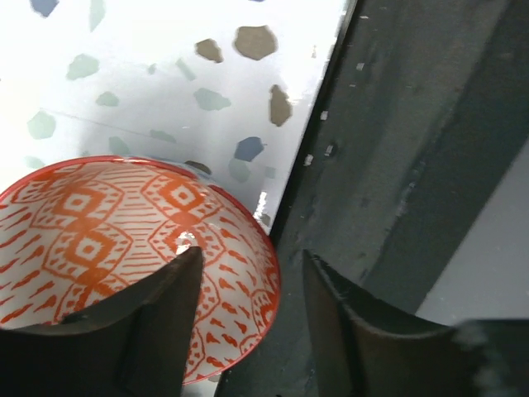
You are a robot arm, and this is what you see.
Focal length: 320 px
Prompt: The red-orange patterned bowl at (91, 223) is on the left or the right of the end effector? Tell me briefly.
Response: Relative to the end effector, the red-orange patterned bowl at (91, 223) falls on the left.

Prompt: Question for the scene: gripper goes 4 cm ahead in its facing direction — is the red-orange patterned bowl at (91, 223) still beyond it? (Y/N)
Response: N

